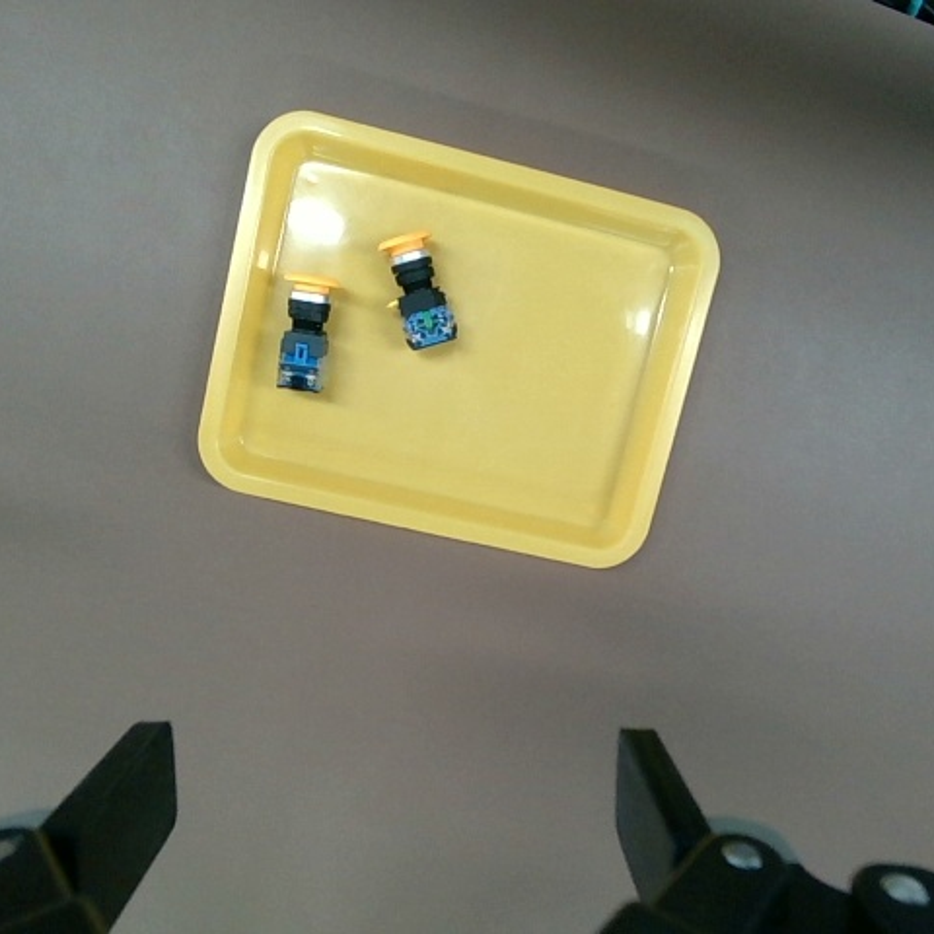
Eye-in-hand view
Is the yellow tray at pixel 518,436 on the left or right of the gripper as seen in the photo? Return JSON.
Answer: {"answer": "right"}
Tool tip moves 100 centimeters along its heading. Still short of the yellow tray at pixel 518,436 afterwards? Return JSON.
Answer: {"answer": false}
